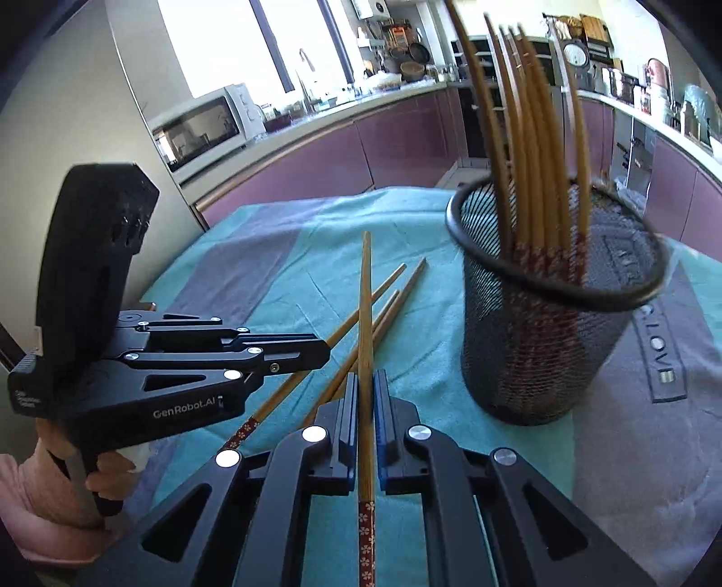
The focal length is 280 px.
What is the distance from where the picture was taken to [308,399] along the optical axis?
15.3cm

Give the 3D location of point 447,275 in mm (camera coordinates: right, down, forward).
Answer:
(64, -27, 200)

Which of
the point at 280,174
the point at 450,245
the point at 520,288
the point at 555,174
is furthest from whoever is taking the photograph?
the point at 280,174

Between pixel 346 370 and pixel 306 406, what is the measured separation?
3.1 centimetres

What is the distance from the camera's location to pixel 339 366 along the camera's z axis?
0.531ft

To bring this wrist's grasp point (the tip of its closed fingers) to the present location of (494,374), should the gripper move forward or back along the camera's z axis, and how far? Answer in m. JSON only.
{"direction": "back", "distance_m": 0.022}

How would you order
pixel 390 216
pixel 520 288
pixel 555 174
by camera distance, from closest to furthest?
1. pixel 520 288
2. pixel 555 174
3. pixel 390 216

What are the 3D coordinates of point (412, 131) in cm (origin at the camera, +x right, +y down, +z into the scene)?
(28.2, -101.4, 130.4)

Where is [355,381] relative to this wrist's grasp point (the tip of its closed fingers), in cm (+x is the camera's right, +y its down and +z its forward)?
(-0.4, -1.0, -2.5)

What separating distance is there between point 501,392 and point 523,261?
0.194 ft

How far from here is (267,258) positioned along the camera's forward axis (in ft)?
0.940

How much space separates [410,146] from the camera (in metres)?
1.325

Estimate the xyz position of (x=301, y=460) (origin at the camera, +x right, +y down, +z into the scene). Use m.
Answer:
(-0.015, 0.037, 0.061)

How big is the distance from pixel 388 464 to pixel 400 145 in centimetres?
148.6

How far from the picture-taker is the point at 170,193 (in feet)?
1.338

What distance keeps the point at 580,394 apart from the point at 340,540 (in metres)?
0.136

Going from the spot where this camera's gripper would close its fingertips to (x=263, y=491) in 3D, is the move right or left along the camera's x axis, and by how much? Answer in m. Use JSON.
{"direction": "left", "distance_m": 0.024}

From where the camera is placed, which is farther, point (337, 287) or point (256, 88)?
point (256, 88)

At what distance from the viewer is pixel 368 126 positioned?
982 mm

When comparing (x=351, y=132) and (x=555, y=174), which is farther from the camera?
(x=351, y=132)

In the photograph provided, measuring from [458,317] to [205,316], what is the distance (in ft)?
0.770

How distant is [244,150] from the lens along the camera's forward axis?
2.140 ft

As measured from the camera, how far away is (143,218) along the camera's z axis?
0.098 metres

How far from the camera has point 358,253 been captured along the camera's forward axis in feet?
0.811

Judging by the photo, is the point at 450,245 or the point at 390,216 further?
the point at 390,216

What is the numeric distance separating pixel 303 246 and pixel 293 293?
0.234 ft

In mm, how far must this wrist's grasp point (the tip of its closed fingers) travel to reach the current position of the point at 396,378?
32
